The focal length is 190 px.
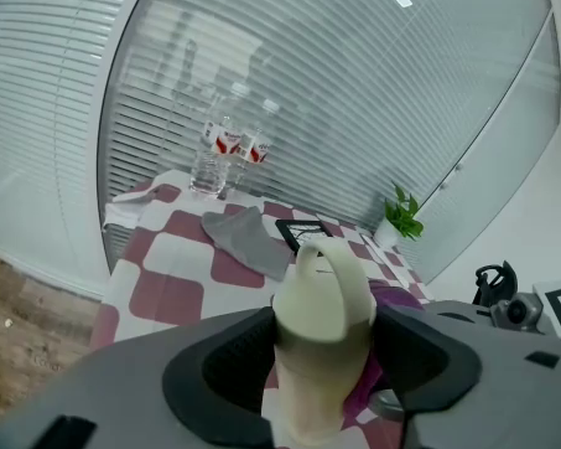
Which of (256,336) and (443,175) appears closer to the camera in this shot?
(256,336)

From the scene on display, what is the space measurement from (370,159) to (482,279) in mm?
712

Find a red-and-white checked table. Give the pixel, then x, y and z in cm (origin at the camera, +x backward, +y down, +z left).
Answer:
(170, 298), at (-22.0, 9.0, 13.9)

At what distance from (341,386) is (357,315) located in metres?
0.050

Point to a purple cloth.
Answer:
(399, 298)

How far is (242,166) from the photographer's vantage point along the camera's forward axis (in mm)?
383

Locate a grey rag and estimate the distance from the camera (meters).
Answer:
[248, 241], 0.334 meters

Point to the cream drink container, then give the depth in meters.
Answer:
(321, 316), 0.081 meters

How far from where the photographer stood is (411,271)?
57.0 centimetres

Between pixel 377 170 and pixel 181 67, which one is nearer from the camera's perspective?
pixel 181 67

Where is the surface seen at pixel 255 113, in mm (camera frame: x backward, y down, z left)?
(-324, -206, 54)

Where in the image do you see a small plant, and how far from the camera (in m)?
(401, 217), 0.554 m

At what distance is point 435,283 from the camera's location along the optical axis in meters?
1.274

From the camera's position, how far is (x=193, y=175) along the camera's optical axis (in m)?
0.365

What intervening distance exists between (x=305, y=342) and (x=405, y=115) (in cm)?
61.5

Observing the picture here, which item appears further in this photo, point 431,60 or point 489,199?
point 489,199

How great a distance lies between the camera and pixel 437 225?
0.772 metres

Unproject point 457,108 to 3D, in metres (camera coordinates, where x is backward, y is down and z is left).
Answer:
(-0.388, -0.407, -0.585)

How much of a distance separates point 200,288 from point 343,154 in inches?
18.55

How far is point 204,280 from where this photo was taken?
0.856 ft

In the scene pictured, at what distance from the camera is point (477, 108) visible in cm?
37.6

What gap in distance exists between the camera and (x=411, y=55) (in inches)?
11.84
